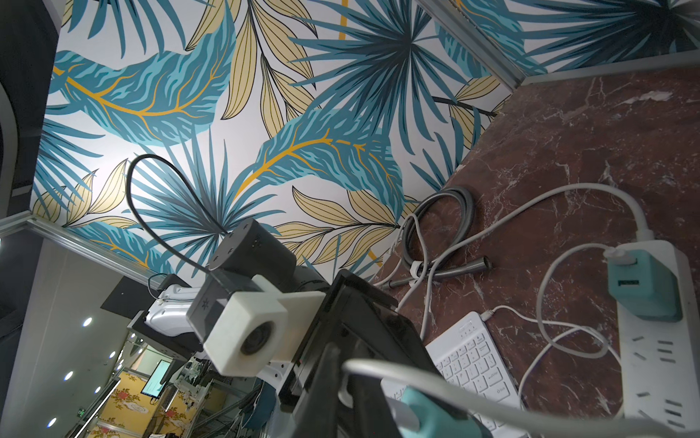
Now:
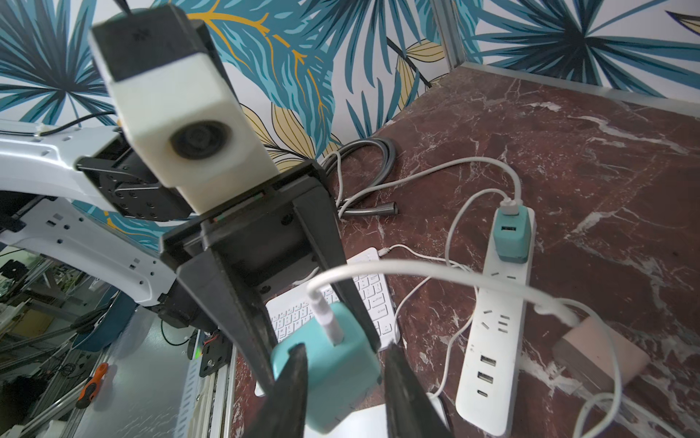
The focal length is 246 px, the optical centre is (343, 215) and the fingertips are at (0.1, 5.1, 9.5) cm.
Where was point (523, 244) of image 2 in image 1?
[660, 299]
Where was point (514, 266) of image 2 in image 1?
[665, 327]
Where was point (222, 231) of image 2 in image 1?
[306, 370]
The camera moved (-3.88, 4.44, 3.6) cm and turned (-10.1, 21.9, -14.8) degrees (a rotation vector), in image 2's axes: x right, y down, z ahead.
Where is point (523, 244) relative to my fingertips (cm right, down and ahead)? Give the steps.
Same point in image 1: (660, 299)
Lens distortion: small
Without the rotation = (660, 299) rotated by (10.1, -21.9, 14.8) degrees = (464, 280)
Shift in x = 464 - 523 = -59 px
Pixels from centre = 464 - 343 = 121 px
Depth = (focal length · move right - pixels from centre · move ahead) / shift = (246 · (-3.88) - 121 · 3.6) / (-59) = (-954.48 - 435.6) / (-59) = -1390.08 / (-59) = 23.6 cm
Right of the camera ≈ 17.3 cm
Down from the camera ≈ 2.5 cm
Offset = (right, down, depth) - fingertips = (17.3, 2.5, 23.6) - (0.1, 5.1, 9.5) = (17.2, -2.6, 14.1) cm
Between the fingers? no
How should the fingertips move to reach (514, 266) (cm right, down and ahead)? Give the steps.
Same point in image 1: (665, 327)
Lens distortion: small
Without the rotation = (665, 327) rotated by (10.1, -21.9, 14.8) degrees = (460, 298)
Shift in x = 460 - 514 = -54 px
Pixels from centre = 460 - 343 = 117 px
Depth = (focal length · move right - pixels from centre · move ahead) / shift = (246 · (-3.88) - 117 · 3.6) / (-54) = (-954.48 - 421.2) / (-54) = -1375.68 / (-54) = 25.5 cm
Right of the camera ≈ 17.8 cm
Down from the camera ≈ 5.0 cm
Offset = (right, down, depth) - fingertips = (17.8, 5.0, 25.5) - (0.1, 5.1, 9.5) = (17.7, -0.1, 16.0) cm
Between the fingers? no
